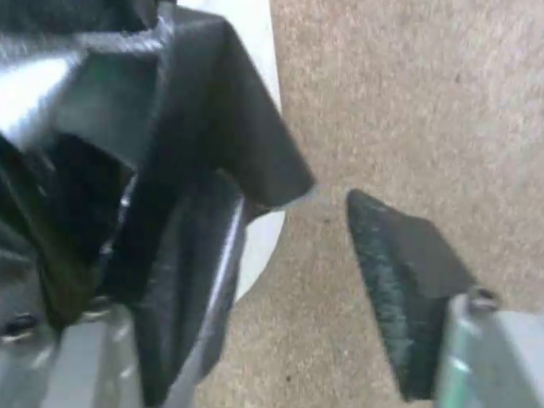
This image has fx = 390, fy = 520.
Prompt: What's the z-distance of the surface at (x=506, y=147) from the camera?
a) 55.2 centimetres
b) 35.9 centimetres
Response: b)

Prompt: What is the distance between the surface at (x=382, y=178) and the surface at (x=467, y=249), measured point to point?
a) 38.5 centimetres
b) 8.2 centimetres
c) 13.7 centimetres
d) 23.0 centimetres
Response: b)

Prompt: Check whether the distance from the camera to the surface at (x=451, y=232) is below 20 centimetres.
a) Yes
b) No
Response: b)

